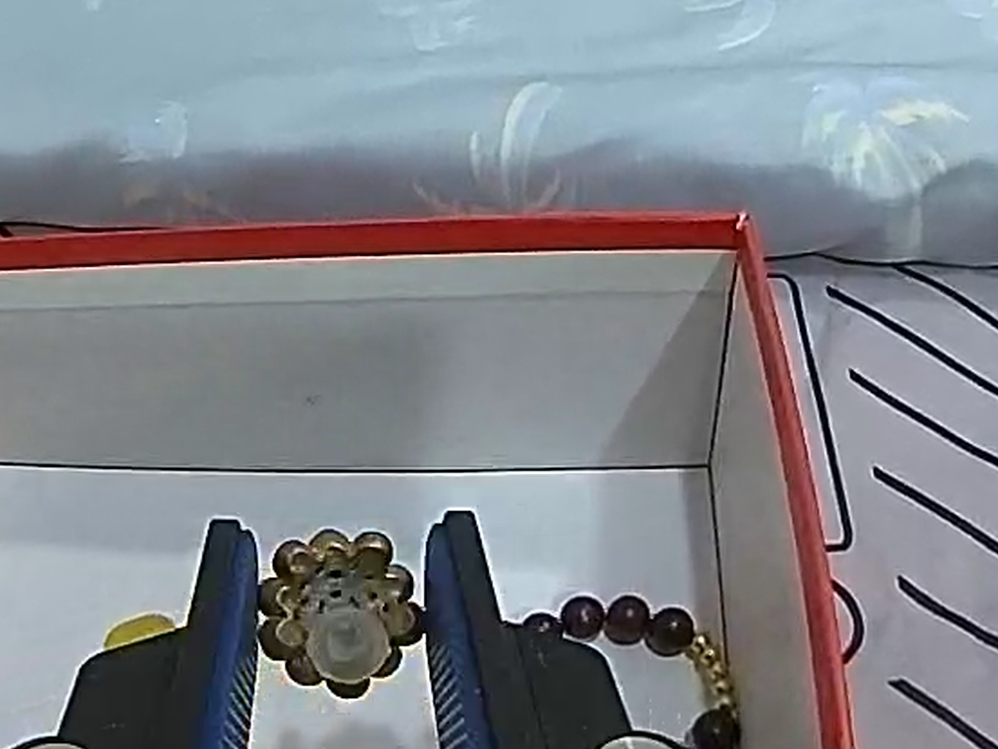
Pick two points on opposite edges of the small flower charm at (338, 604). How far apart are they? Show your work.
Real size ≈ 1.7 cm
Endpoints: (335, 690), (341, 534)
Apparent size = √((341 - 335)² + (690 - 534)²) = 156 px
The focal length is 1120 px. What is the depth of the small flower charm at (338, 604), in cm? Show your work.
Distance from the camera = focal length × real size / apparent size = 1120 × 1.7 / 156 = 12.2 cm
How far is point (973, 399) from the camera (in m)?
0.211
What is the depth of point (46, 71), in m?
0.303
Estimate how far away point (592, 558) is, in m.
0.205
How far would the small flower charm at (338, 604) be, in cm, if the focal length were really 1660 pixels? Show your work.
Distance from the camera = focal length × real size / apparent size = 1660 × 1.7 / 156 = 18.1 cm
